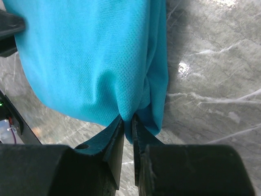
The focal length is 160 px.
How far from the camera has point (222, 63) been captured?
0.347ft

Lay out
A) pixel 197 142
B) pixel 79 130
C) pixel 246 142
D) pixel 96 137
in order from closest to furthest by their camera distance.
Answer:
pixel 96 137
pixel 246 142
pixel 197 142
pixel 79 130

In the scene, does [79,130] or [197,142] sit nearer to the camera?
[197,142]

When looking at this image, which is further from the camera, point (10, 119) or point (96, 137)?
point (10, 119)

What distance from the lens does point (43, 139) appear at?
1.326ft

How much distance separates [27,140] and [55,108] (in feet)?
1.266

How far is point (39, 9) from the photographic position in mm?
170

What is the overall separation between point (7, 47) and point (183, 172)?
289 millimetres

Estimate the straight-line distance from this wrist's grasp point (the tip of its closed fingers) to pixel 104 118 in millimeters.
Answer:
23

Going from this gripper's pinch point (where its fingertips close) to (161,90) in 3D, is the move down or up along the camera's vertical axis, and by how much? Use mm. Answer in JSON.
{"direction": "up", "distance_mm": 24}

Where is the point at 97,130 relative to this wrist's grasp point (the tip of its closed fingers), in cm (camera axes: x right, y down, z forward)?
(-4.6, 3.0, 8.0)

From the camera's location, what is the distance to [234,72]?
0.339ft

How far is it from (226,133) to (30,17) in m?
0.233

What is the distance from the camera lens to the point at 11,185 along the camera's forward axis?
29 millimetres

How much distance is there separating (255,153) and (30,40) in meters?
0.256

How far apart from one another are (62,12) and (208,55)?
0.137 m

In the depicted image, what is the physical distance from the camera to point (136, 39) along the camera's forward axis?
0.355 feet

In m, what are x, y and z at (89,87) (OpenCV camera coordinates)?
(-0.041, -0.009, 0.151)

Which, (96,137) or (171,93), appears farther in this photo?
(171,93)

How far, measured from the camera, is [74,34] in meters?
0.150

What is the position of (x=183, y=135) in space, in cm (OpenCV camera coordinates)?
(4.5, 3.4, 14.4)

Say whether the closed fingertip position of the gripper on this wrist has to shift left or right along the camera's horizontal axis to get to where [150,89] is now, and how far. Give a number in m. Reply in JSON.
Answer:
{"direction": "right", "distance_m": 0.019}

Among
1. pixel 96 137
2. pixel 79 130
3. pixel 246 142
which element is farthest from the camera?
pixel 79 130

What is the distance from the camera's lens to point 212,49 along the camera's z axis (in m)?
0.107

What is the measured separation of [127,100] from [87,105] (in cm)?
5.5

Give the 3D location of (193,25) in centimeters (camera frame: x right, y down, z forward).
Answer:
(4.1, -4.9, 10.9)

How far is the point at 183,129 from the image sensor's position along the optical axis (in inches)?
5.57
